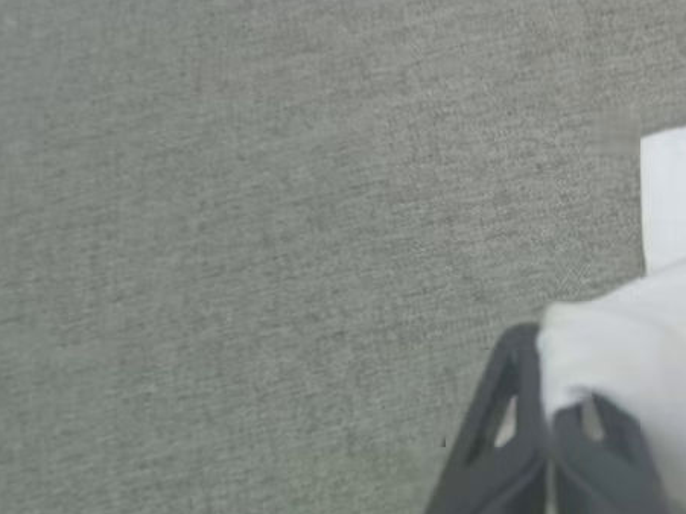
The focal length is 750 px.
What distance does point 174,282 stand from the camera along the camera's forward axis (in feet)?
0.65

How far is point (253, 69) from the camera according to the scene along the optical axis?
22.2 cm

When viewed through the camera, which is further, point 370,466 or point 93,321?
point 93,321

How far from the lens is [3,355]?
0.20m

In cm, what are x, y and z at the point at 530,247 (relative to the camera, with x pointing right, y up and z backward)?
(4.1, 0.2, -16.6)

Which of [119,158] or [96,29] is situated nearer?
[119,158]

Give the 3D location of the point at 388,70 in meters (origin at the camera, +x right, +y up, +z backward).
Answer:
(0.012, 0.049, -0.205)

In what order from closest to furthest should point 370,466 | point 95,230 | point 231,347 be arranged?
point 370,466 → point 231,347 → point 95,230

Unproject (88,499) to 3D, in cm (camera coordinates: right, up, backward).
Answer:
(-5.2, -5.2, -17.9)

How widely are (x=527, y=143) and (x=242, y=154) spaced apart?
73 millimetres

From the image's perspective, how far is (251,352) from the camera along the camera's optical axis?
0.18m

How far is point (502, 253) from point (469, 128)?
0.120ft

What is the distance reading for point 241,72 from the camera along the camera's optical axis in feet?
0.73

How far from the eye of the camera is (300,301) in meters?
0.18

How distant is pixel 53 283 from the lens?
0.687 ft

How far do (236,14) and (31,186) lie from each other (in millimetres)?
72

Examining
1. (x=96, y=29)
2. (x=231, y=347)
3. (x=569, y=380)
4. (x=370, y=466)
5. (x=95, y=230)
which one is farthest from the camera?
(x=96, y=29)

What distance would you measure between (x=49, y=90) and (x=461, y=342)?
5.89 inches

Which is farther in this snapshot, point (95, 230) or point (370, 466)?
point (95, 230)

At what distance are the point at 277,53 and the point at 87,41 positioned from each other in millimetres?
64

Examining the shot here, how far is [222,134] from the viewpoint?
214 mm

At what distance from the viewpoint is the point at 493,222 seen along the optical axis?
0.17 m

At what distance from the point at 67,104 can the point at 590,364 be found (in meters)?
0.19
